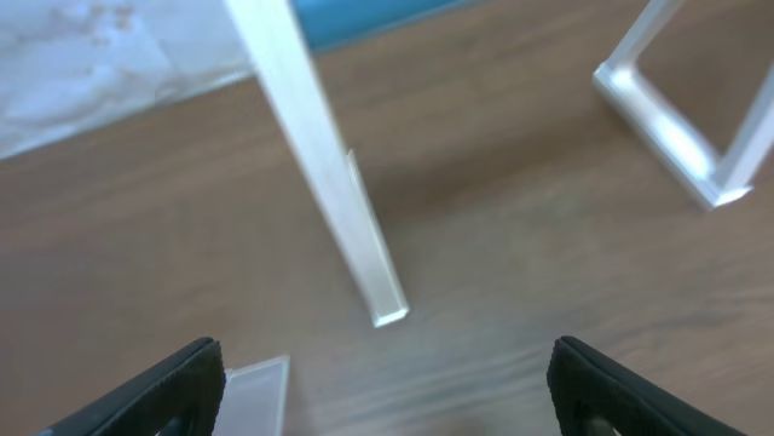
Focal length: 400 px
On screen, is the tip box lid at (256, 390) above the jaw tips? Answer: No.
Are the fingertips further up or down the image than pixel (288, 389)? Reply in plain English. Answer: The fingertips are further up in the image.
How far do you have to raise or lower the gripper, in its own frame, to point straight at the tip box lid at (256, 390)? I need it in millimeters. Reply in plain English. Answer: The TCP, moving up or down in the end effector's frame to center on the tip box lid at (256, 390), needs to go 188 mm down.
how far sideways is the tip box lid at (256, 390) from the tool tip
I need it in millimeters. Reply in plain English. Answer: Relative to the jaws, the side-to-side position of the tip box lid at (256, 390) is 102 mm to the left.
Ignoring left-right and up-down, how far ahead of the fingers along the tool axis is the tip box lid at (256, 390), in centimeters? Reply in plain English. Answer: The approach depth from the fingertips to the tip box lid at (256, 390) is about 13.3 cm.
